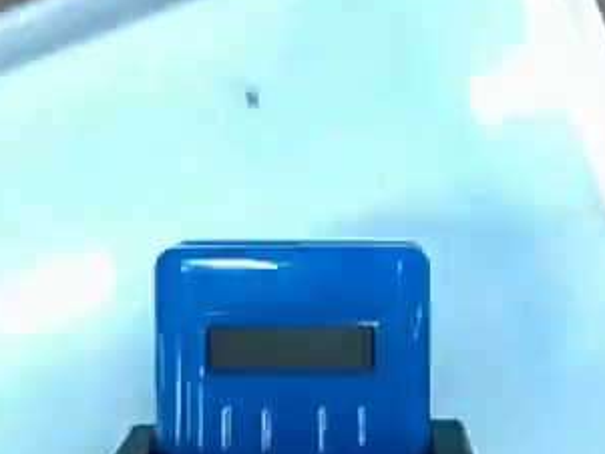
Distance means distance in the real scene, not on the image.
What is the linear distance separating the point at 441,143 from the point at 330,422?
3.61 inches

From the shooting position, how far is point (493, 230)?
0.20m

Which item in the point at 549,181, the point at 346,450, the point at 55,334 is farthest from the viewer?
the point at 55,334

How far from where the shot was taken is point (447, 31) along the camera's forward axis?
0.20 metres

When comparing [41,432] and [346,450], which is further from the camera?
[41,432]

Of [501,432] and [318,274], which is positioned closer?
[318,274]

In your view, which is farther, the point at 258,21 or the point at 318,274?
the point at 258,21

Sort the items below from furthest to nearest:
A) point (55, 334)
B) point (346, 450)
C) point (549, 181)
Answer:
point (55, 334), point (549, 181), point (346, 450)

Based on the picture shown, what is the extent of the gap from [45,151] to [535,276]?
13.8 centimetres

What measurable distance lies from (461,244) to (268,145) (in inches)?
2.27

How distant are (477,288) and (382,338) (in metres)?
0.07

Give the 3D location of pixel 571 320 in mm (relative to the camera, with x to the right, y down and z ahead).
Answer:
(69, 24, 196)

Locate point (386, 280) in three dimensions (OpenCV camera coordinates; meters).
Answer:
(0.015, 0.009, 0.136)

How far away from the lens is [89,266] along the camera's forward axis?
8.58 inches

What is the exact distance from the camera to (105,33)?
0.22 metres

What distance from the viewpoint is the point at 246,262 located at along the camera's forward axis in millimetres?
137

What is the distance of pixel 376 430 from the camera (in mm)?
136

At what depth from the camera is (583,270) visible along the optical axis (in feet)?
0.64

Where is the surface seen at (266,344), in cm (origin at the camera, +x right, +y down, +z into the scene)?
(-0.6, 2.0, 13.6)

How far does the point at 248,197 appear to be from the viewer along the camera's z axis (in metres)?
0.21

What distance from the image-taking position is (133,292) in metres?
0.22

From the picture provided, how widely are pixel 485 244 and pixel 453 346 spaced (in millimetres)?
28

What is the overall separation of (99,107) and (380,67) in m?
0.08
